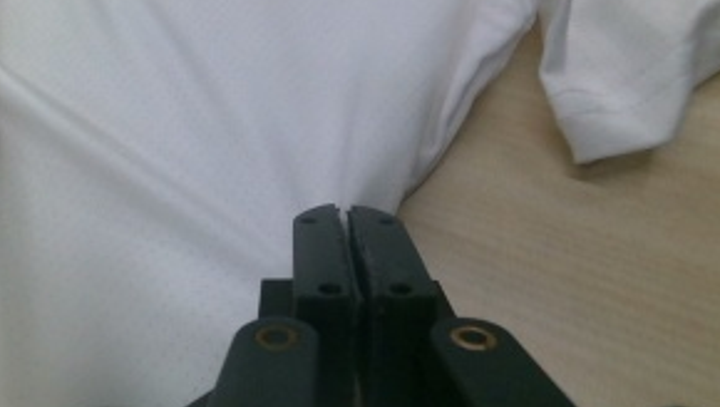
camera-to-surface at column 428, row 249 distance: 5 inches
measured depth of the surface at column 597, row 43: 5 inches
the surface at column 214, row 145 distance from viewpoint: 6 inches
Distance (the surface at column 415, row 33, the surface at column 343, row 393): 4 inches
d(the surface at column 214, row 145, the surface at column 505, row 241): 3 inches
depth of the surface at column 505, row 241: 5 inches
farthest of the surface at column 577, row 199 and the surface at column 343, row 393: the surface at column 577, row 199
